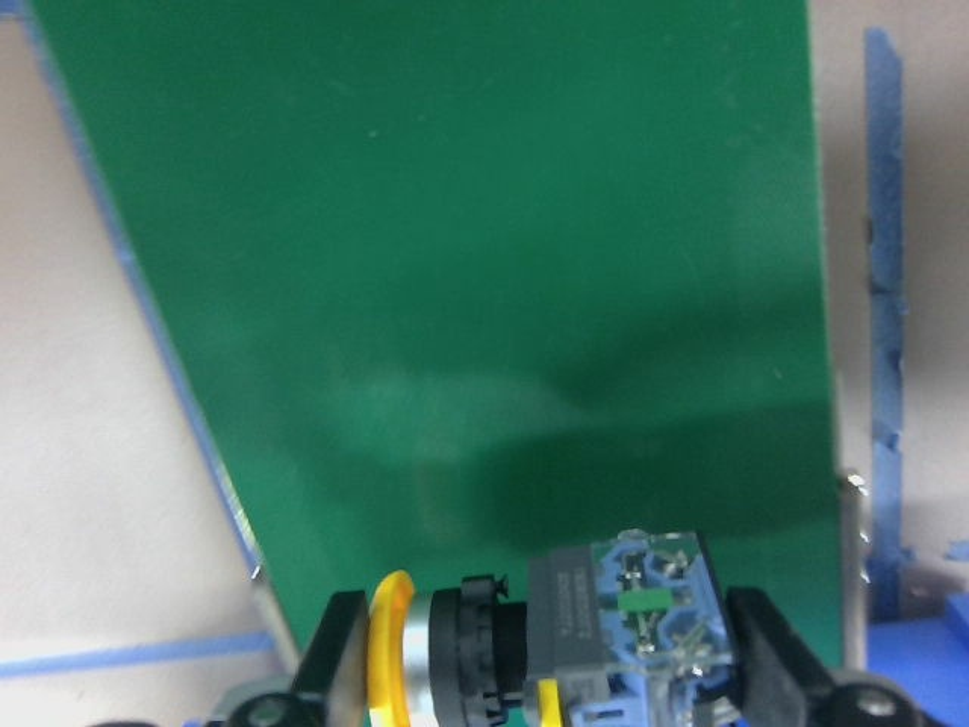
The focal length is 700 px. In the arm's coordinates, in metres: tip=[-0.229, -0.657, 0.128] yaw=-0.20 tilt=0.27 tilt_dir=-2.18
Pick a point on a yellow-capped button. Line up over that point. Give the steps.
Yellow-capped button: at (604, 606)
Spot straight below the gripper: (542, 617)
Gap right in the image ≈ 0.013 m
Gap up in the image ≈ 0.015 m
Image right, in the arm's axes = (cos(yaw), sin(yaw)) = (cos(-0.20), sin(-0.20)) = (0.980, -0.199)
Image up, in the arm's axes = (-sin(yaw), cos(yaw)) = (0.199, 0.980)
Move = gap right × image right + gap up × image up = 0.013 × (0.980, -0.199) + 0.015 × (0.199, 0.980) = (0.016, 0.012) m
Goal = tip + move = (-0.229, -0.657) + (0.016, 0.012) = (-0.213, -0.645) m
Distance to move = √(0.016² + 0.012²) = 0.02000 m
Lined up before the move (within 0.02 m)? 0.02000 ≥ 0.02, so no
